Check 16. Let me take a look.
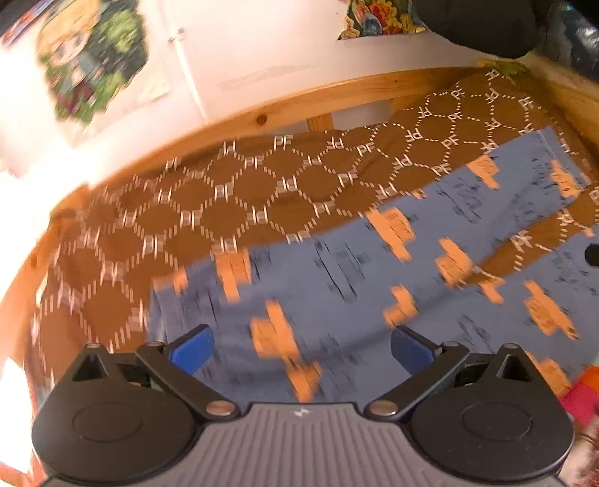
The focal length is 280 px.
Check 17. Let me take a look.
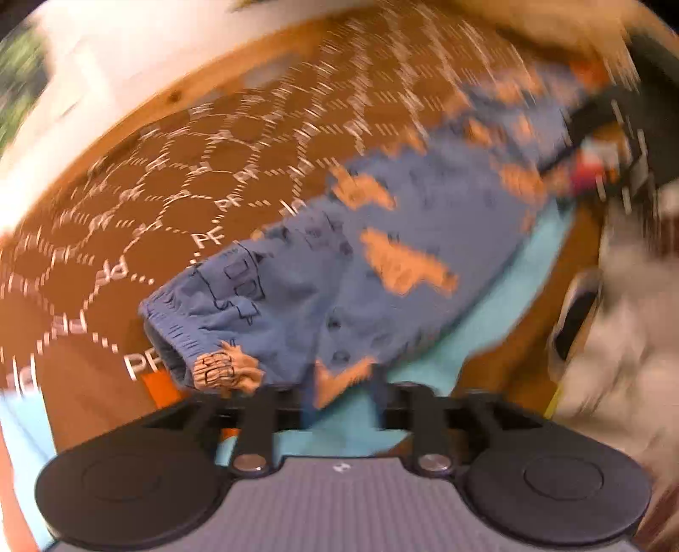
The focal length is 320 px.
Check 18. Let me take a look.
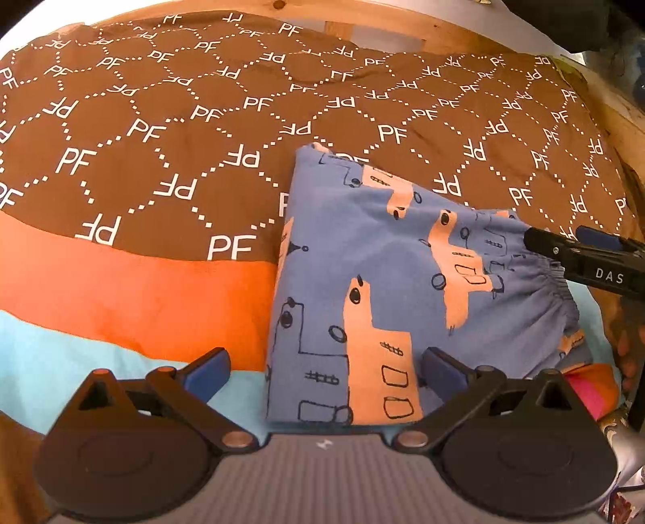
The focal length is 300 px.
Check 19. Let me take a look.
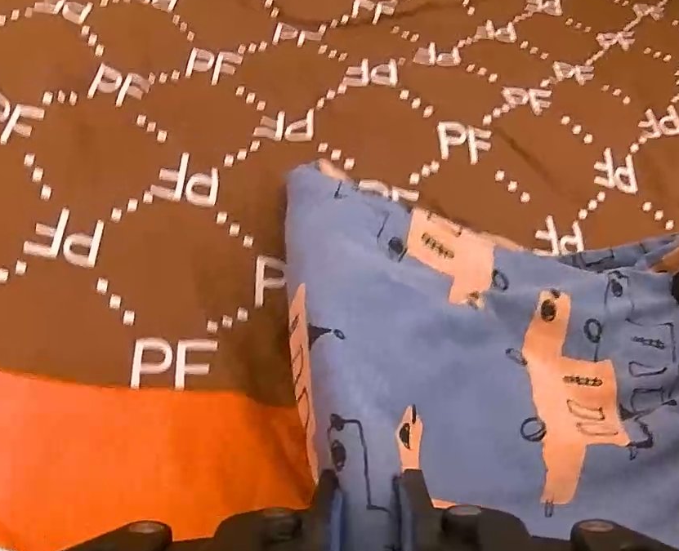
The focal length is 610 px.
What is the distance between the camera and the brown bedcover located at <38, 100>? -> That's 27.2cm.
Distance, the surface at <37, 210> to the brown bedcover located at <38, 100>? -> It's about 6.7cm.
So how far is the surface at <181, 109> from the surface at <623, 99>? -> It comes to 30.1cm.
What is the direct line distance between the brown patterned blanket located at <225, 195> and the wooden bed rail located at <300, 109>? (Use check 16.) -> ~23.4cm
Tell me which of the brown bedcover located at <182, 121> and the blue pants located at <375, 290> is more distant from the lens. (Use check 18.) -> The more distant is the brown bedcover.
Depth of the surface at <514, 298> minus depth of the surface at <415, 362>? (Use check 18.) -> Around 2.6cm, I think.
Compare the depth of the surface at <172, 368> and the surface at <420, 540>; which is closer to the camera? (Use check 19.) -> The surface at <420, 540> is nearer the lens.
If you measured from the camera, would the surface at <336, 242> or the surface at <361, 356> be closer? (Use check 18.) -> The surface at <361, 356>, I think.
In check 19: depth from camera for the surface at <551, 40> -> Roughly 44.5cm from the viewpoint.
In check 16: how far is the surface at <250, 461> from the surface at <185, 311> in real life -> Close to 26.2cm.
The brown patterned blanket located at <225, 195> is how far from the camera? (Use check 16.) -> I'd estimate 43.4cm.
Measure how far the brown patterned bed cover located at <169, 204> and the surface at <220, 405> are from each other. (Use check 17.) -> It's about 31.2cm.
